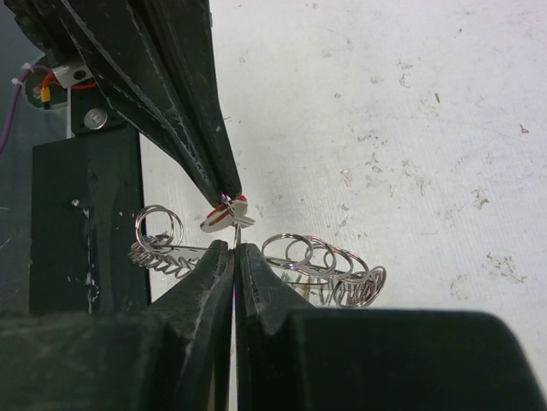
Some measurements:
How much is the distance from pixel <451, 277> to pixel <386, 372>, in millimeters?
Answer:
About 382 millimeters, straight-line.
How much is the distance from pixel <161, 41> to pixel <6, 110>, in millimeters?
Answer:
About 457 millimeters, straight-line.
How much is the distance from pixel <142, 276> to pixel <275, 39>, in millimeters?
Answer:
About 329 millimeters, straight-line.
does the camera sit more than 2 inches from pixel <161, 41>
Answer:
yes
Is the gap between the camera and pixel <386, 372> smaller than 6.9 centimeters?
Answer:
yes
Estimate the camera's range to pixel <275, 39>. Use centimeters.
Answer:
Somewhere near 46.8 centimeters.
